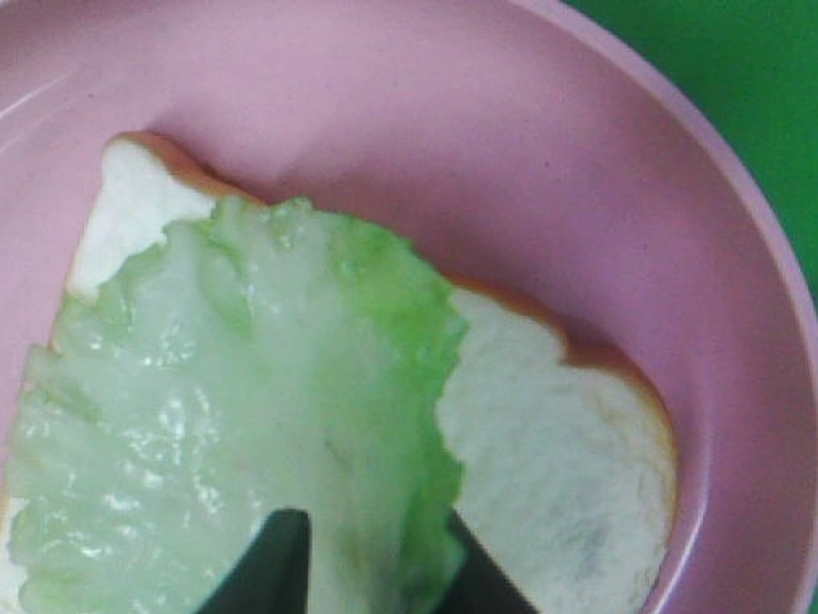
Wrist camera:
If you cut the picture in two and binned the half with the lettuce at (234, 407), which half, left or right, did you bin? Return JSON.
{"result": "left"}
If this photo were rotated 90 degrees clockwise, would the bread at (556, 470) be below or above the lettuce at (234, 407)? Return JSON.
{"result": "below"}
